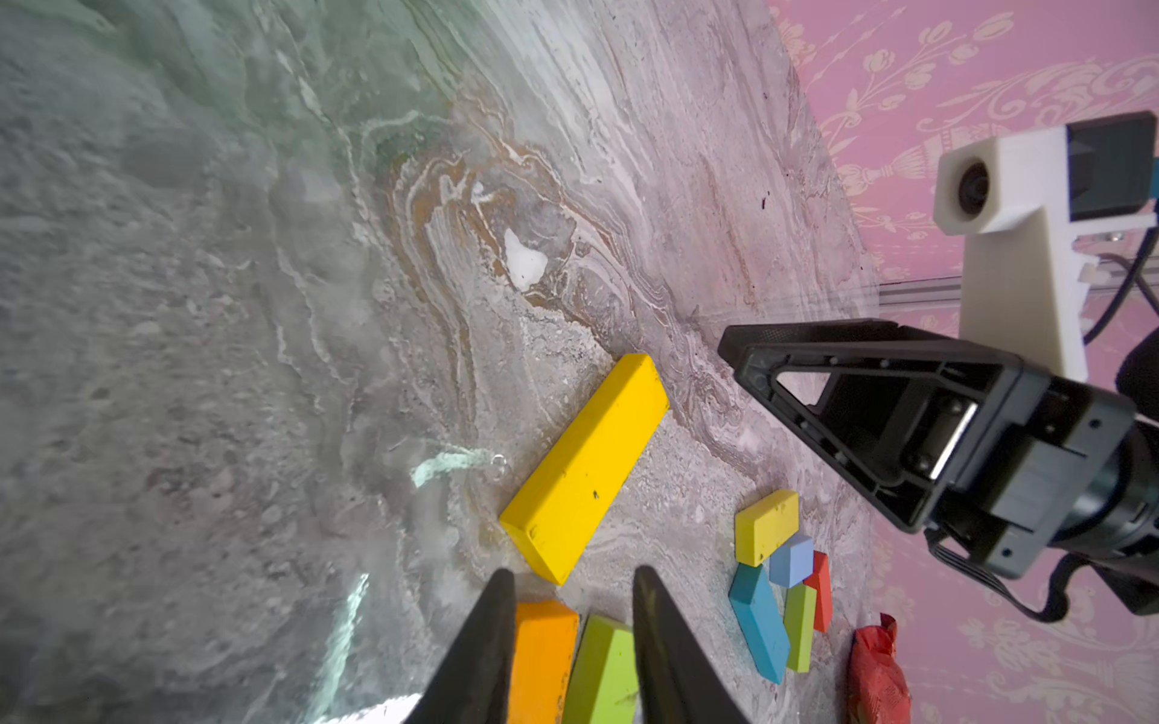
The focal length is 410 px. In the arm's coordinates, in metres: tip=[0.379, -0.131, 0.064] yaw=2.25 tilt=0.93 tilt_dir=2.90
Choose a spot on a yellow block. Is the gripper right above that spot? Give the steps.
Yellow block: at (553, 516)
Spot straight below the gripper: (458, 529)
Error right in the picture ≈ 0.028 m
Error up in the picture ≈ 0.001 m
Picture right, in the arm's axes = (cos(yaw), sin(yaw)) = (cos(2.25), sin(2.25)) = (-0.628, 0.778)
Picture up, in the arm's axes = (-sin(yaw), cos(yaw)) = (-0.778, -0.628)
Move = error right × picture right + error up × picture up = 0.028 × (-0.628, 0.778) + 0.001 × (-0.778, -0.628) = (-0.018, 0.021) m
Goal = tip + move = (0.379, -0.131) + (-0.018, 0.021) = (0.361, -0.110) m
Length of the move = √((-0.018)² + 0.021²) = 0.028 m
Lined up (within 0.02 m)? 0.028 ≥ 0.02, so no
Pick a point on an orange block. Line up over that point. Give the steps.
Orange block: at (545, 622)
Spot straight below the gripper: (458, 529)
Error right in the picture ≈ 0.025 m
Error up in the picture ≈ -0.032 m
Picture right, in the arm's axes = (cos(yaw), sin(yaw)) = (cos(2.25), sin(2.25)) = (-0.628, 0.778)
Picture up, in the arm's axes = (-sin(yaw), cos(yaw)) = (-0.778, -0.628)
Move = error right × picture right + error up × picture up = 0.025 × (-0.628, 0.778) + (-0.032) × (-0.778, -0.628) = (0.009, 0.040) m
Goal = tip + move = (0.379, -0.131) + (0.009, 0.040) = (0.388, -0.091) m
Length of the move = √(0.009² + 0.040²) = 0.041 m
Lined up before moving (within 0.02 m)? 0.041 ≥ 0.02, so no
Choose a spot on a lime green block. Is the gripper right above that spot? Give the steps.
Lime green block: at (803, 596)
Spot straight below the gripper: (458, 529)
Error right in the picture ≈ 0.307 m
Error up in the picture ≈ -0.128 m
Picture right, in the arm's axes = (cos(yaw), sin(yaw)) = (cos(2.25), sin(2.25)) = (-0.628, 0.778)
Picture up, in the arm's axes = (-sin(yaw), cos(yaw)) = (-0.778, -0.628)
Move = error right × picture right + error up × picture up = 0.307 × (-0.628, 0.778) + (-0.128) × (-0.778, -0.628) = (-0.093, 0.319) m
Goal = tip + move = (0.379, -0.131) + (-0.093, 0.319) = (0.286, 0.188) m
Length of the move = √((-0.093)² + 0.319²) = 0.332 m
Lined up (within 0.02 m)? 0.332 ≥ 0.02, so no
